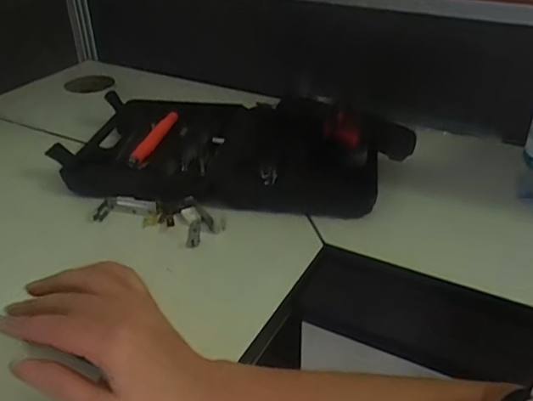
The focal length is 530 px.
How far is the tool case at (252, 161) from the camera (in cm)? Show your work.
Endpoints: (46, 150), (377, 177)
True size: about 37.8 cm
Size in the image = sqrt((377 - 46)^2 + (177 - 150)^2) = 332 px
Depth = focal length * true size / size in the image = 530 * 37.8 / 332 = 60.3 cm
